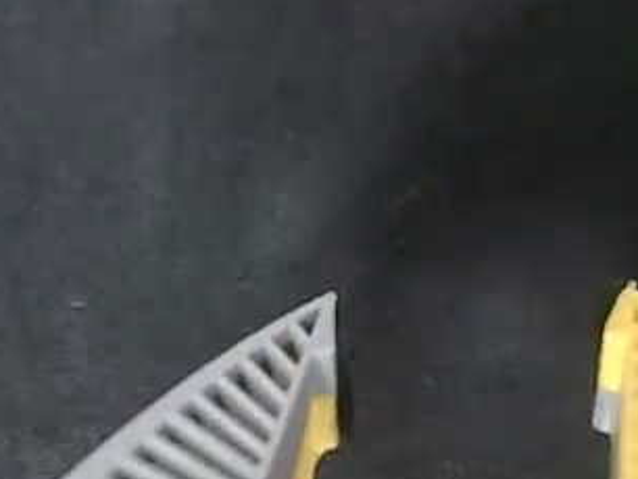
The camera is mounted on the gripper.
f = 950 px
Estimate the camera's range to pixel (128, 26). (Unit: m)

0.117

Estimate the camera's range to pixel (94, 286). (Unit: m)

0.138

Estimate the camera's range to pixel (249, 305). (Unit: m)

0.138

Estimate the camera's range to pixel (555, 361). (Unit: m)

0.140

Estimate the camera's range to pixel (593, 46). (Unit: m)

0.114

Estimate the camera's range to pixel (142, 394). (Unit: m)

0.148

